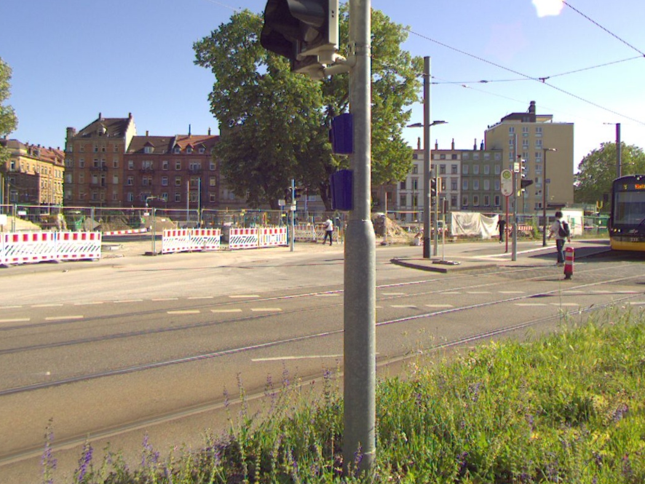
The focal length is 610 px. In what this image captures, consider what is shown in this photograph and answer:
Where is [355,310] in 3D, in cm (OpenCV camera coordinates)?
(50, 102, 956)

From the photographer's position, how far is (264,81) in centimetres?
4782

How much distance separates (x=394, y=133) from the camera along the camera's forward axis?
56845mm

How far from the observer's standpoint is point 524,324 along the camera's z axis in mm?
8727

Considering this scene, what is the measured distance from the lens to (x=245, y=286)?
12595 mm

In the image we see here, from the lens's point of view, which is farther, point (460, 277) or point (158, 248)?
point (158, 248)

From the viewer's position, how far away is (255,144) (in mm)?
52995

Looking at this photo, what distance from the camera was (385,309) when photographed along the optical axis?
987cm

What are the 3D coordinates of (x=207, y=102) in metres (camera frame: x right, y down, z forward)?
(-11.15, -12.98, 57.22)

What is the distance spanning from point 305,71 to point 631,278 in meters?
14.6

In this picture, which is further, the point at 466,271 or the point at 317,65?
the point at 466,271

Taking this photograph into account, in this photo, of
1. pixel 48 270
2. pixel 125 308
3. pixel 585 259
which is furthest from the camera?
pixel 585 259

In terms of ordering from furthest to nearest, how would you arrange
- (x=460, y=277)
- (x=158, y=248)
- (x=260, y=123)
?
(x=260, y=123), (x=158, y=248), (x=460, y=277)

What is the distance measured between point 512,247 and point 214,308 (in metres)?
20.2

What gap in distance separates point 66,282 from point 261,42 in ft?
37.3

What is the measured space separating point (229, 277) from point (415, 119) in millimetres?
11674

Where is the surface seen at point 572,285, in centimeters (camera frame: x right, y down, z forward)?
(542, 89, 1381)

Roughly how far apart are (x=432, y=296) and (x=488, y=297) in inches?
39.0

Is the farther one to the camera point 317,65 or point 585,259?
point 585,259

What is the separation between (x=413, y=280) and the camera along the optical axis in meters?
14.3

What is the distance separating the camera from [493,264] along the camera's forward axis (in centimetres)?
1938

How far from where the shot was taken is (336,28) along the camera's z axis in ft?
8.93

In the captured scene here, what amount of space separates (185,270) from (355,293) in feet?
20.8
